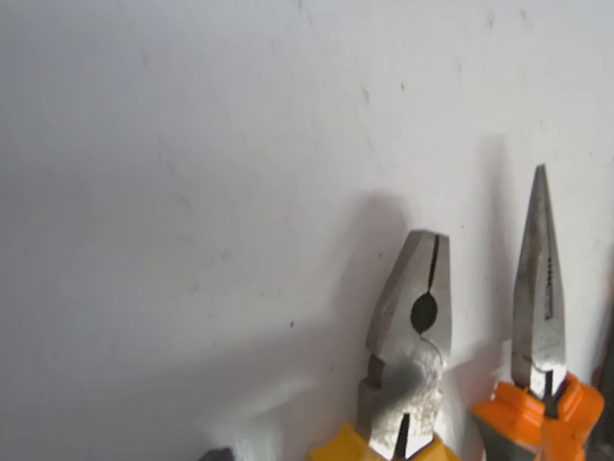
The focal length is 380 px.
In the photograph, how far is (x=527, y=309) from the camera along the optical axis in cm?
11.9

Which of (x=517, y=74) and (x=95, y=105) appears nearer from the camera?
(x=95, y=105)

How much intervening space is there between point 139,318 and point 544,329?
4.84 inches

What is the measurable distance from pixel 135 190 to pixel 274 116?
0.121 ft

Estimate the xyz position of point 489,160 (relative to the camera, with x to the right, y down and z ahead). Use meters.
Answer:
(0.067, -0.024, 0.128)

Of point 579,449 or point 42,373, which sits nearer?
point 42,373

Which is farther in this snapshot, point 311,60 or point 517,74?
point 517,74

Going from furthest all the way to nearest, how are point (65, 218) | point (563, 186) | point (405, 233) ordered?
point (563, 186)
point (405, 233)
point (65, 218)

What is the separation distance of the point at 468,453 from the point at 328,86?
132 mm

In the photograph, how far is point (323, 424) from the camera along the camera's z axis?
4.53 inches

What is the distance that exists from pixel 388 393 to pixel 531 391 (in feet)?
0.19

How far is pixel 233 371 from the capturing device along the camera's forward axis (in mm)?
107

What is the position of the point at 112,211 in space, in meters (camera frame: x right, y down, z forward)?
(-0.042, -0.004, 0.098)

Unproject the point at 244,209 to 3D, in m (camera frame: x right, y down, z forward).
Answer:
(-0.014, -0.005, 0.105)

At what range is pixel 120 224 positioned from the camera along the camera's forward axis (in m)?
0.10

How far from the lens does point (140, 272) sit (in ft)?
0.33

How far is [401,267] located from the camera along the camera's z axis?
105 millimetres

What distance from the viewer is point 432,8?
118 mm

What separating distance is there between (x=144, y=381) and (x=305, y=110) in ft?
0.25

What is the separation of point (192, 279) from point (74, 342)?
1.04 inches

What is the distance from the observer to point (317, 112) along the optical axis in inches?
4.29

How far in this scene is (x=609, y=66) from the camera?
148mm

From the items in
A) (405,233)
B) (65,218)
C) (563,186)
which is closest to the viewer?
(65,218)
